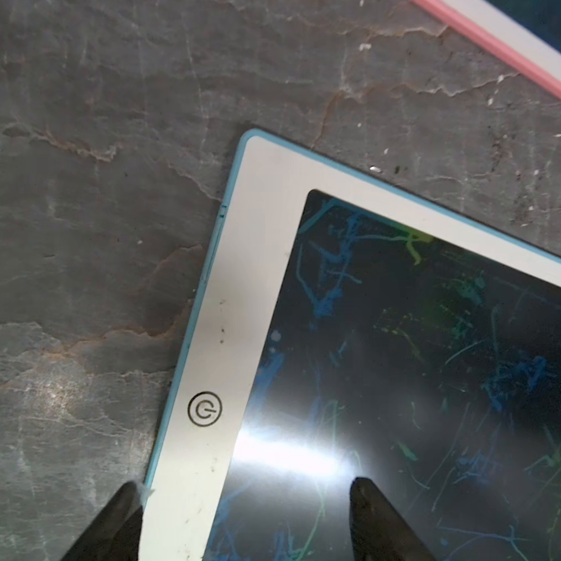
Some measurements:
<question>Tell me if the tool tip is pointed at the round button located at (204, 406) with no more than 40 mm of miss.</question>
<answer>yes</answer>
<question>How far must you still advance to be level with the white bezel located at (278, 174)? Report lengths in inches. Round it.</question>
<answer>3 in</answer>
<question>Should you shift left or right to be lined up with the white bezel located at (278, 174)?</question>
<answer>right</answer>
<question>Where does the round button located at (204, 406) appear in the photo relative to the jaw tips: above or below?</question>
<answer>above</answer>
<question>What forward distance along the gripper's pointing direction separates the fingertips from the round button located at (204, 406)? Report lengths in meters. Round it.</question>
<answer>0.05 m</answer>
